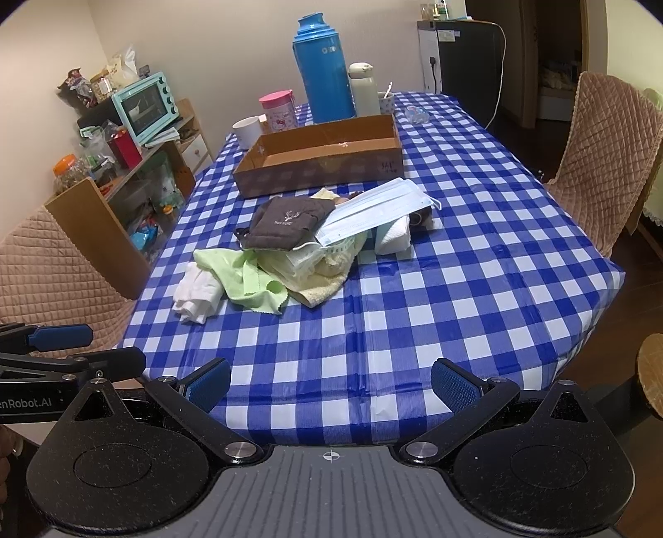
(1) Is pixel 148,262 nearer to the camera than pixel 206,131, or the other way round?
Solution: Pixel 148,262.
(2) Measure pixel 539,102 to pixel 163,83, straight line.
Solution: Approx. 3.273 m.
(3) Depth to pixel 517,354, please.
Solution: Approx. 0.291 m.
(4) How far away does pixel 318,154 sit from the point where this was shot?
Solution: Approx. 0.694 m.
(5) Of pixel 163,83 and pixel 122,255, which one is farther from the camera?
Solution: Pixel 163,83.
